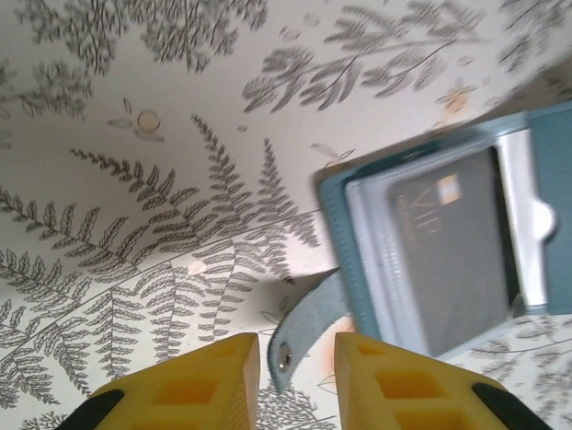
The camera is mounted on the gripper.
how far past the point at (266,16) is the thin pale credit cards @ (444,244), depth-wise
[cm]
2.5 cm

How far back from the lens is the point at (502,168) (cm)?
15.7 cm

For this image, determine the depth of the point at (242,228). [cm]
14.5 cm

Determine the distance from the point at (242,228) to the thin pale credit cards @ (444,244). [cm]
8.9 cm

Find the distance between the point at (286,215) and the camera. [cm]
14.8 cm

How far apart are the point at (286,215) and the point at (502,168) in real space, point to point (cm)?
9.9 cm

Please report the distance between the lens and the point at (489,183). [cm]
15.5 cm

